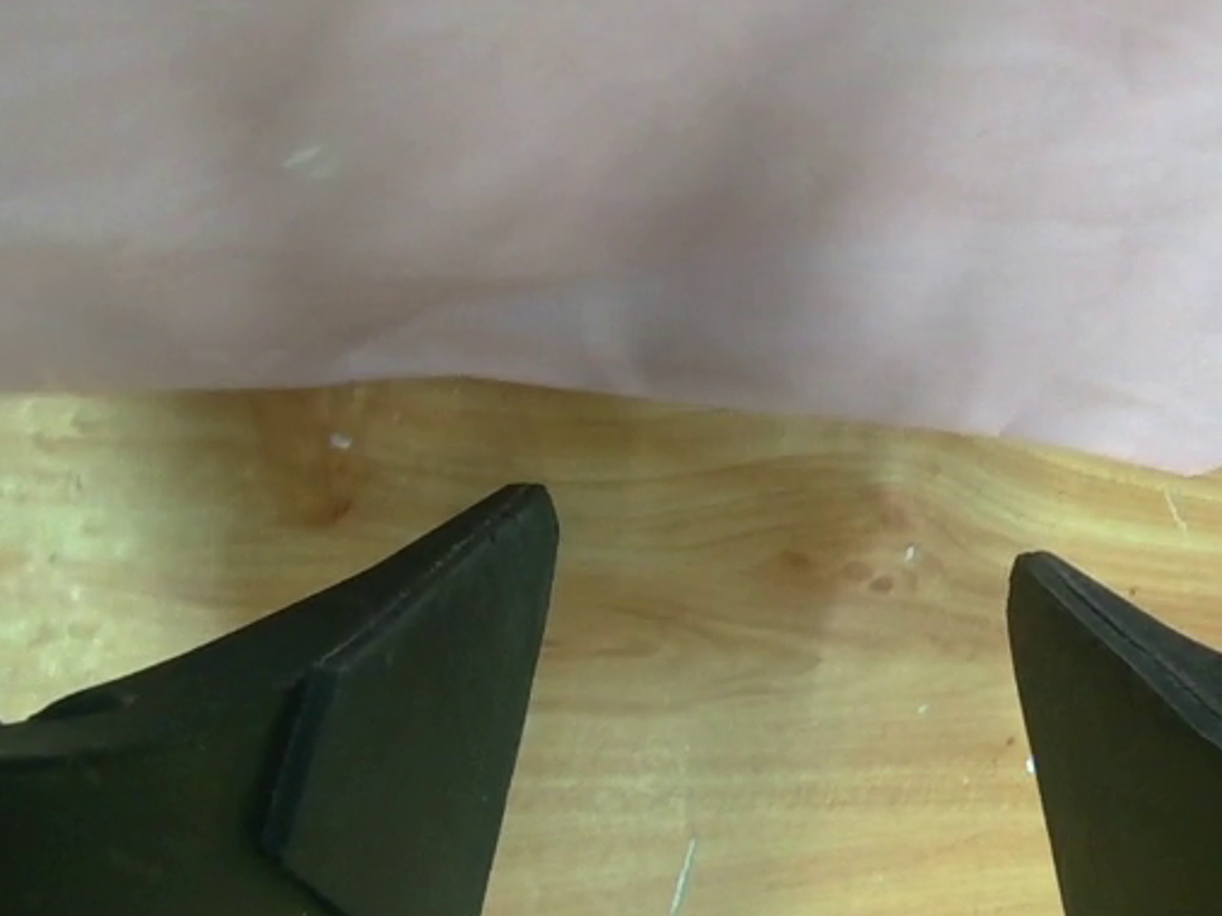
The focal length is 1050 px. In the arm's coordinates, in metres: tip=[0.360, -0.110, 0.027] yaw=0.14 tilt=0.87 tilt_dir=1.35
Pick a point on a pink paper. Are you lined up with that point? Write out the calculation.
Pink paper: at (844, 167)
Where the gripper would land if lowered vertically: (725, 546)
Error right in the picture ≈ 0.016 m
Error up in the picture ≈ 0.058 m
Picture right, in the arm's axes = (cos(yaw), sin(yaw)) = (cos(0.14), sin(0.14)) = (0.990, 0.140)
Picture up, in the arm's axes = (-sin(yaw), cos(yaw)) = (-0.140, 0.990)
Move = error right × picture right + error up × picture up = 0.016 × (0.990, 0.140) + 0.058 × (-0.140, 0.990) = (0.008, 0.060) m
New position = tip + move = (0.360, -0.110) + (0.008, 0.060) = (0.368, -0.050) m
Distance to move = √(0.008² + 0.060²) = 0.061 m
Lined up (within 0.02 m)? 0.061 ≥ 0.02, so no
